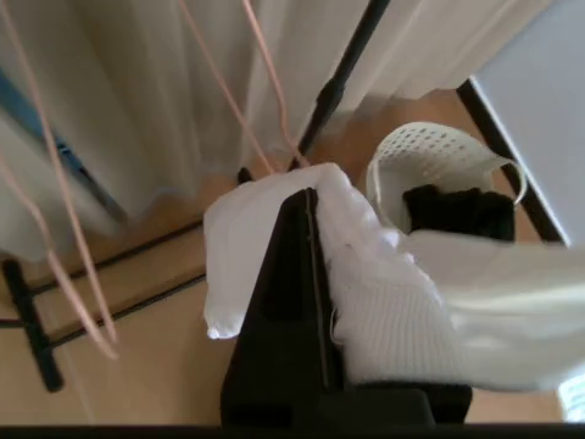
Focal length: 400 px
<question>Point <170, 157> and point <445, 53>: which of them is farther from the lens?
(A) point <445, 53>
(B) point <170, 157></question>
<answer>A</answer>
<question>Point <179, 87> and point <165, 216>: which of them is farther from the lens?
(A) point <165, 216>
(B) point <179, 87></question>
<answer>A</answer>
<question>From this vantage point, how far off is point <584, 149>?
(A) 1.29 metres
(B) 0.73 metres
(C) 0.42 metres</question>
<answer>A</answer>
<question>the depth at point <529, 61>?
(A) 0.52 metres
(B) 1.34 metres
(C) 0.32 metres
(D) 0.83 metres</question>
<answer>B</answer>
